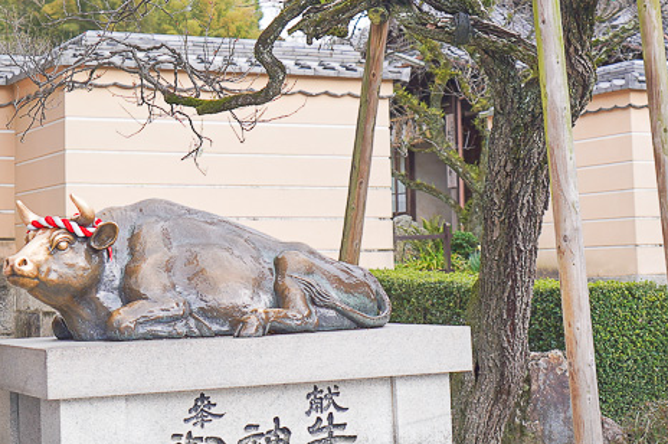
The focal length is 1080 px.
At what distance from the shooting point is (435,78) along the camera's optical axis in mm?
15157

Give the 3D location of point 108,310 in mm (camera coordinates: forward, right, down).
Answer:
(4479, -947, 373)

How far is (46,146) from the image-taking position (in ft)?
36.1

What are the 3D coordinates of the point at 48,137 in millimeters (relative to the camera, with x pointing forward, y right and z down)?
(10970, -2976, -875)

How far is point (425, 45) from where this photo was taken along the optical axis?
39.1 ft

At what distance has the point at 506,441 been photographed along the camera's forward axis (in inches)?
312

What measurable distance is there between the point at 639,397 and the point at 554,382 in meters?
1.37

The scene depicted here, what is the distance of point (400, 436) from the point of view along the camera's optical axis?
4906 millimetres

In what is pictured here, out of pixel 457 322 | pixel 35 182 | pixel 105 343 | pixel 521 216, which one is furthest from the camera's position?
pixel 35 182

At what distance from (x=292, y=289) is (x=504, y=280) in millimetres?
2317

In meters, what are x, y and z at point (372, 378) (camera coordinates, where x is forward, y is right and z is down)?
(4.84, 0.16, 0.69)

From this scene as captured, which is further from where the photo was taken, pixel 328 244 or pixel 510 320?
pixel 328 244

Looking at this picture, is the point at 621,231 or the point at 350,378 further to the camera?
the point at 621,231

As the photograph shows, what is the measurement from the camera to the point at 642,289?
9.23m

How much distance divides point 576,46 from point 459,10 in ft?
2.43

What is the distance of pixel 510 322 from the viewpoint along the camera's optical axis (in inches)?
268

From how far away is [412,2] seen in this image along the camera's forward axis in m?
6.39

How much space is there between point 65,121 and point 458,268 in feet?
20.8

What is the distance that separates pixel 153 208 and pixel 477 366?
3.00m

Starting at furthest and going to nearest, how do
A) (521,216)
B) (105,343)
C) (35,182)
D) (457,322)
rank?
1. (35,182)
2. (457,322)
3. (521,216)
4. (105,343)

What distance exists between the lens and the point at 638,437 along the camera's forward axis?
7948 millimetres

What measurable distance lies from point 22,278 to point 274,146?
7513mm

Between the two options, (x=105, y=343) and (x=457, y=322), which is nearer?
(x=105, y=343)
